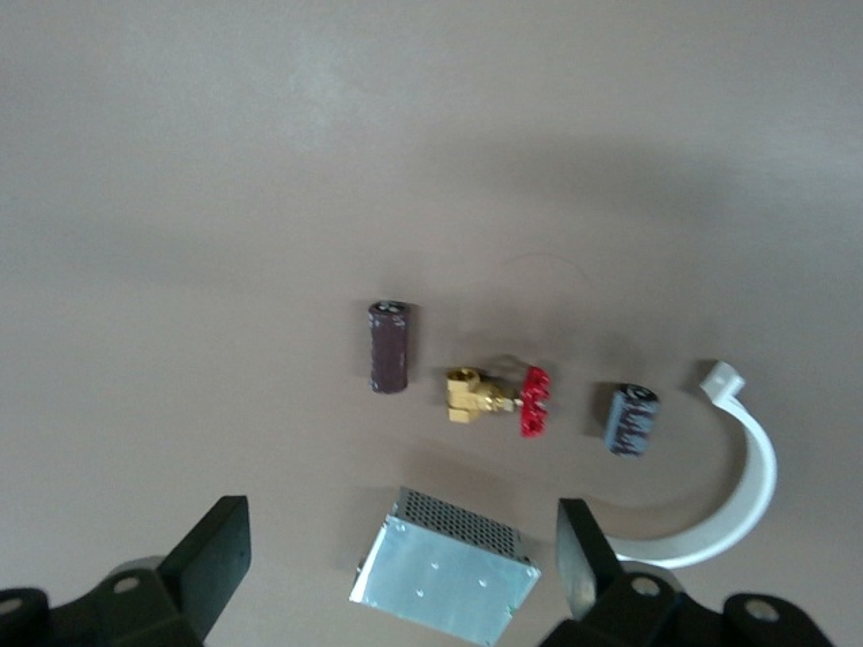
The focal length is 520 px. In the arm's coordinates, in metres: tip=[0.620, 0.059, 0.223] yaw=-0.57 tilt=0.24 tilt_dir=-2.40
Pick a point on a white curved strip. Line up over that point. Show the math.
White curved strip: pixel (720, 531)
Going straight down, the gripper lands at: (440, 314)
Offset right in the picture ≈ 0.219 m
Offset up in the picture ≈ -0.177 m
Picture right, in the arm's axes = (cos(yaw), sin(yaw)) = (cos(-0.57), sin(-0.57)) = (0.842, -0.540)
Picture up, in the arm's axes = (-sin(yaw), cos(yaw)) = (0.540, 0.842)
Move = offset right × picture right + offset up × picture up = 0.219 × (0.842, -0.540) + (-0.177) × (0.540, 0.842) = (0.089, -0.267) m
Target = tip + move = (0.620, 0.059) + (0.089, -0.267) = (0.709, -0.208) m
Distance to move = √(0.089² + (-0.267)²) = 0.281 m
Lined up before moving (within 0.02 m)? 0.281 ≥ 0.02, so no
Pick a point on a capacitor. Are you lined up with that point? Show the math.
Capacitor: pixel (387, 316)
Going straight down, the gripper lands at: (440, 314)
Offset right in the picture ≈ -0.035 m
Offset up in the picture ≈ 0.007 m
Picture right, in the arm's axes = (cos(yaw), sin(yaw)) = (cos(-0.57), sin(-0.57)) = (0.842, -0.540)
Picture up, in the arm's axes = (-sin(yaw), cos(yaw)) = (0.540, 0.842)
Move = offset right × picture right + offset up × picture up = -0.035 × (0.842, -0.540) + 0.007 × (0.540, 0.842) = (-0.026, 0.025) m
Target = tip + move = (0.620, 0.059) + (-0.026, 0.025) = (0.594, 0.084) m
Distance to move = √((-0.026)² + 0.025²) = 0.036 m
Lined up (within 0.02 m)? 0.036 ≥ 0.02, so no
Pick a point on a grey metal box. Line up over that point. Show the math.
Grey metal box: pixel (448, 569)
Going straight down, the gripper lands at: (440, 314)
Offset right in the picture ≈ 0.003 m
Offset up in the picture ≈ -0.203 m
Picture right, in the arm's axes = (cos(yaw), sin(yaw)) = (cos(-0.57), sin(-0.57)) = (0.842, -0.540)
Picture up, in the arm's axes = (-sin(yaw), cos(yaw)) = (0.540, 0.842)
Move = offset right × picture right + offset up × picture up = 0.003 × (0.842, -0.540) + (-0.203) × (0.540, 0.842) = (-0.107, -0.173) m
Target = tip + move = (0.620, 0.059) + (-0.107, -0.173) = (0.513, -0.114) m
Distance to move = √((-0.107)² + (-0.173)²) = 0.203 m
Lined up before moving (within 0.02 m)? 0.203 ≥ 0.02, so no
